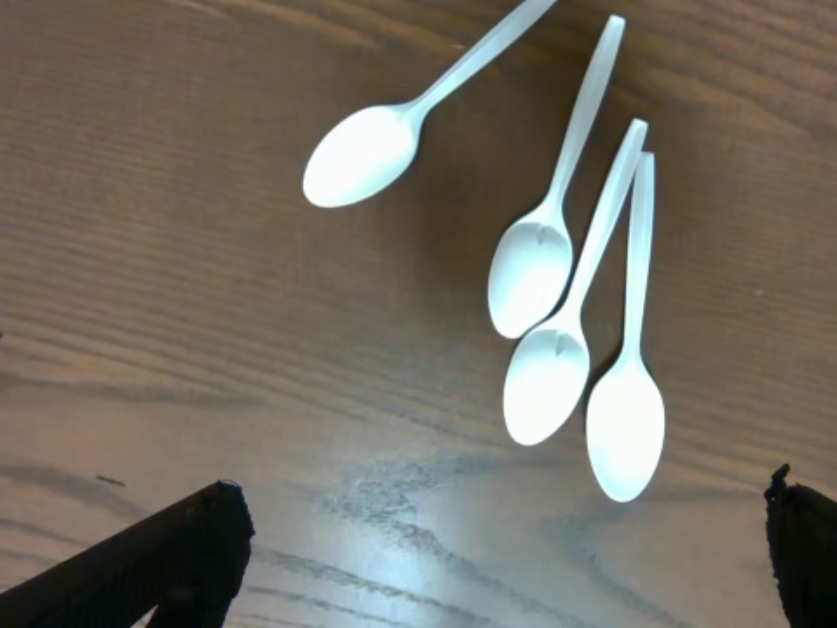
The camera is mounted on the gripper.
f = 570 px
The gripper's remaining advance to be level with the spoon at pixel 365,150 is 0.20m.
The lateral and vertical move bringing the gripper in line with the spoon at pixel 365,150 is 0.06m left and 0.02m up.
